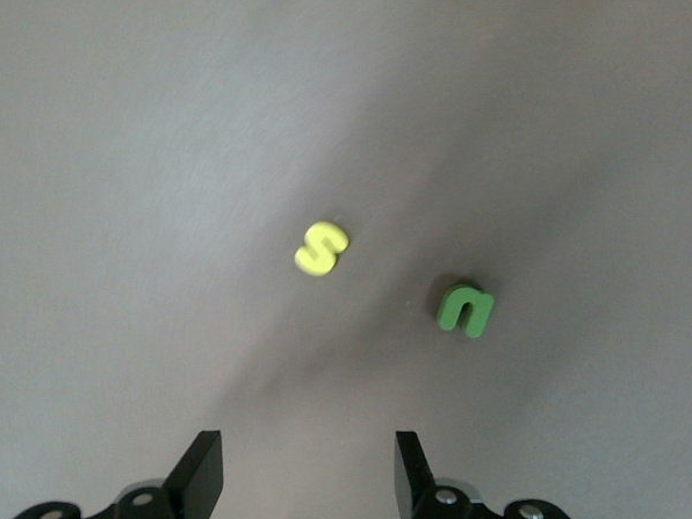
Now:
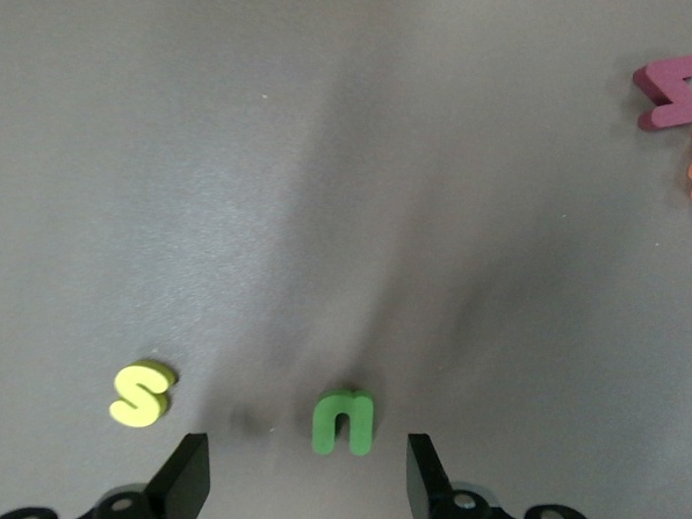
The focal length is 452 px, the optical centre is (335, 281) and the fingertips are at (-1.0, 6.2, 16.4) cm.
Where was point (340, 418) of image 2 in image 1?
[466, 305]
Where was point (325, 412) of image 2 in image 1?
[457, 299]
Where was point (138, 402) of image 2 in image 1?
[320, 254]
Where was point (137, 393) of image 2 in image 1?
[320, 248]
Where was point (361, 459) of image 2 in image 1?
[469, 341]
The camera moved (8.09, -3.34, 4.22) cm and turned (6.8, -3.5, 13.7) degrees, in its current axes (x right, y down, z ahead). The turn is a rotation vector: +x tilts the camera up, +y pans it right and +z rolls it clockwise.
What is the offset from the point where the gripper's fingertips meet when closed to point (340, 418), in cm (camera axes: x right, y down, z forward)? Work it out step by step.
Same point in image 1: (466, 305)
Lens distortion: small
Corrected for the turn = (466, 305) rotated by (-6.8, 3.5, -13.7) degrees = (506, 324)
Disparity in x = 506 - 340 = 166 px
Pixels from centre = 506 - 335 = 171 px
Depth = (focal length * move right - pixels from centre * move ahead) / disparity = (452 * 8.09 - 171 * 4.22) / 166 = (3656.68 - 721.62) / 166 = 2935.06 / 166 = 17.7 cm
Right of the camera = (x - centre x) * depth / focal length = (340 - 335) * 17.7 / 452 = 0.2 cm
Down from the camera = (y - centre y) * depth / focal length = (418 - 281) * 17.7 / 452 = 5.4 cm
From the fingertips = (right, down, depth) - fingertips = (0.2, 5.4, 17.7) - (-1.0, 6.2, 16.4) = (1.2, -0.8, 1.3) cm
Would closing now pinch that exact spot? maybe
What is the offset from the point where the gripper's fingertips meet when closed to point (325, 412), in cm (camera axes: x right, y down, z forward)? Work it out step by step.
Same point in image 1: (457, 299)
Lens distortion: small
Corrected for the turn = (457, 299) rotated by (-6.8, 3.5, -13.7) degrees = (495, 320)
Disparity in x = 495 - 325 = 170 px
Pixels from centre = 495 - 335 = 160 px
Depth = (focal length * move right - pixels from centre * move ahead) / disparity = (452 * 8.09 - 160 * 4.22) / 170 = (3656.68 - 675.2) / 170 = 2981.48 / 170 = 17.5 cm
Right of the camera = (x - centre x) * depth / focal length = (325 - 335) * 17.5 / 452 = -0.4 cm
Down from the camera = (y - centre y) * depth / focal length = (412 - 281) * 17.5 / 452 = 5.1 cm
From the fingertips = (right, down, depth) - fingertips = (-0.4, 5.1, 17.5) - (-1.0, 6.2, 16.4) = (0.6, -1.1, 1.1) cm
Would closing now pinch that exact spot? maybe
